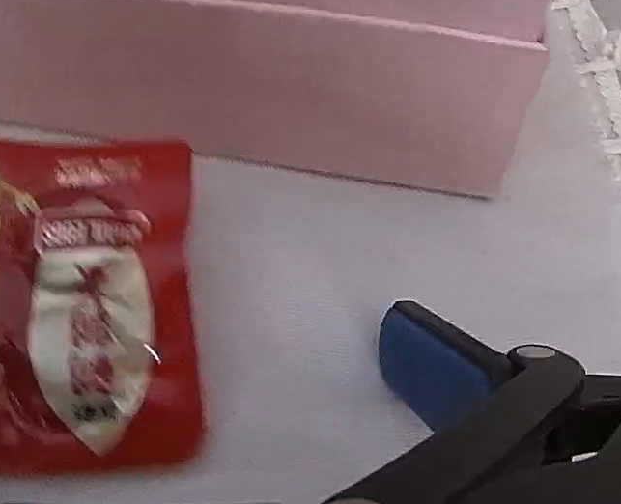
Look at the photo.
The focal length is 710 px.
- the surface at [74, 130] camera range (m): 0.186
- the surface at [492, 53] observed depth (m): 0.150
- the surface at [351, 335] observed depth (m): 0.163
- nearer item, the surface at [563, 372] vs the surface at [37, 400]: surface at [563, 372]
